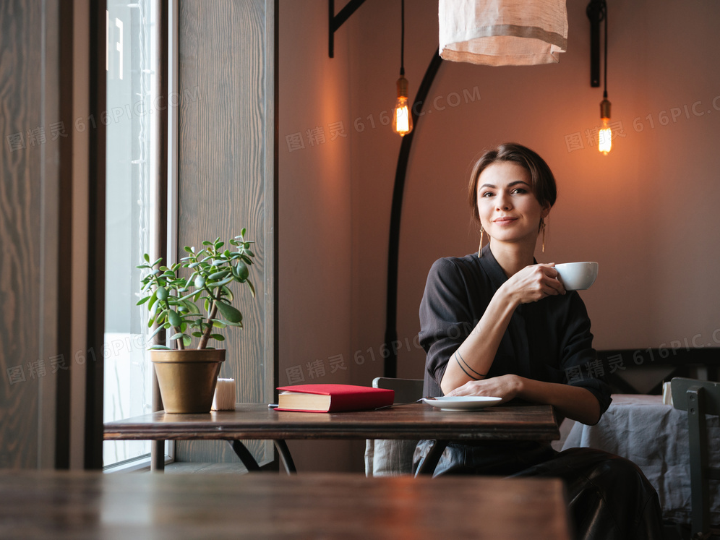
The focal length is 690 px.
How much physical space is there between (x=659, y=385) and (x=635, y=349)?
26 cm

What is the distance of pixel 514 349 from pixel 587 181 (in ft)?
9.82

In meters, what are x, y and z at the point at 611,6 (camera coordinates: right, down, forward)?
(1.65, -1.74, 4.48)

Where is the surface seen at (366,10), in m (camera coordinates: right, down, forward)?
(0.05, -1.75, 4.62)

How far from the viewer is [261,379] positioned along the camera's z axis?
2481mm

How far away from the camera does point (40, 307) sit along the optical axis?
1.18m

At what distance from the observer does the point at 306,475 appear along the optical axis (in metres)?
0.54

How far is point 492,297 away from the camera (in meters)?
1.79

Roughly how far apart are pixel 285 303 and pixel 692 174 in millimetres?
2995

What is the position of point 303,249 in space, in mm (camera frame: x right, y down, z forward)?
(-249, -93, 3048)

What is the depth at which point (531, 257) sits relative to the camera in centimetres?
195

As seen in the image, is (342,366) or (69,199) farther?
(342,366)

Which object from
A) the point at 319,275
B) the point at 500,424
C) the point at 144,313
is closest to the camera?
the point at 500,424

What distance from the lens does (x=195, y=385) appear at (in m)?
1.45

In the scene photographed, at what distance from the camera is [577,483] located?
1.56 metres

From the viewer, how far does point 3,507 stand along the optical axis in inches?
17.2

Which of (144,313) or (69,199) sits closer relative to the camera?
(69,199)

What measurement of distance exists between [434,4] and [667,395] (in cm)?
303

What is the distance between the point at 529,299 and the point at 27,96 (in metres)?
1.08

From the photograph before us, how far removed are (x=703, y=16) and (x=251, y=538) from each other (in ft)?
16.2

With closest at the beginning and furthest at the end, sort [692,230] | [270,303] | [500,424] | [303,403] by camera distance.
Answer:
[500,424] < [303,403] < [270,303] < [692,230]

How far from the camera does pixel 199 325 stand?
1539 millimetres

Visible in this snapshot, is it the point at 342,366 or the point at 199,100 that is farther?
the point at 342,366
